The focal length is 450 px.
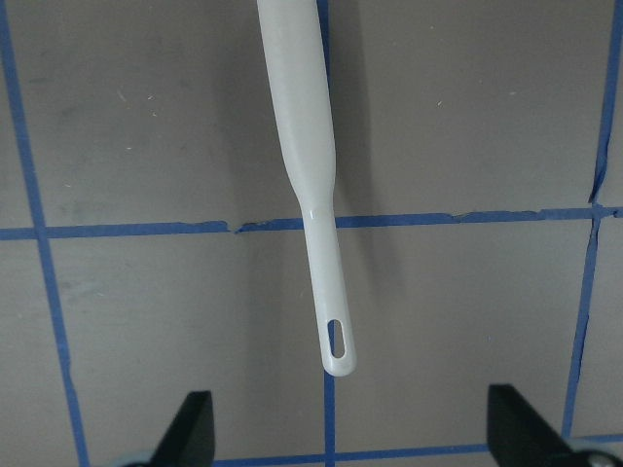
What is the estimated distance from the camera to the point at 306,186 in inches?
12.47

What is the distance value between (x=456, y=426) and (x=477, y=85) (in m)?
0.318

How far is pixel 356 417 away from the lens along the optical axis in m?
0.434

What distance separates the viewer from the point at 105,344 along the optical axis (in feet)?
1.316

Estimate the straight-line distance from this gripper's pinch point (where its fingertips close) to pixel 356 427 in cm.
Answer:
30.6

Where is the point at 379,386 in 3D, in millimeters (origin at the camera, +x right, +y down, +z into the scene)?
(63, 143, 426)

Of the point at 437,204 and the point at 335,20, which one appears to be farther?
the point at 437,204

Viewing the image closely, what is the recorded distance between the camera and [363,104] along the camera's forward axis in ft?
1.167

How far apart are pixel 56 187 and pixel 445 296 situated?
340 mm

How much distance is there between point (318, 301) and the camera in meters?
0.318

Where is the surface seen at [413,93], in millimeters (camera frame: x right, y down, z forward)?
(79, -111, 355)

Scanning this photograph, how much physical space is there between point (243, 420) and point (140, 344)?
0.121 metres

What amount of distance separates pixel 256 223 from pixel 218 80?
0.382ft

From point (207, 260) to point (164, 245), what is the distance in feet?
0.123

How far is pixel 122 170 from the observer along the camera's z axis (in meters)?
0.362

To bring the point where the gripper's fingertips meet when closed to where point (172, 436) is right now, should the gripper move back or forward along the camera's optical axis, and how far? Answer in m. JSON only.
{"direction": "back", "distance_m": 0.044}

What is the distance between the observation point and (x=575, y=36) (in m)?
0.349

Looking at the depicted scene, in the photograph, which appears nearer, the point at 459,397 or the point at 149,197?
the point at 149,197

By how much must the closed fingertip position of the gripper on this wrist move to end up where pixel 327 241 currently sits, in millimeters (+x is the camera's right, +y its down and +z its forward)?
(-2, -53, 157)

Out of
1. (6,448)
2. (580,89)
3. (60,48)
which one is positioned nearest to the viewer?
(60,48)

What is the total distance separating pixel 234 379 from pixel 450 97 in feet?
1.013

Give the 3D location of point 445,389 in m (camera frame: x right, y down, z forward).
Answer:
(0.126, 0.147, 0.430)

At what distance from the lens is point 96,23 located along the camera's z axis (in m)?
0.332

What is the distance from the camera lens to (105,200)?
368 mm

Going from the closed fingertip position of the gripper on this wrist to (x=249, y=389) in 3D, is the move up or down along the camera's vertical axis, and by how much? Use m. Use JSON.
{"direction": "down", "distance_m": 0.086}

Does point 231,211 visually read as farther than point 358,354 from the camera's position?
No

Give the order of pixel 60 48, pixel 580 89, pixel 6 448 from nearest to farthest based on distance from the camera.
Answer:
pixel 60 48, pixel 580 89, pixel 6 448
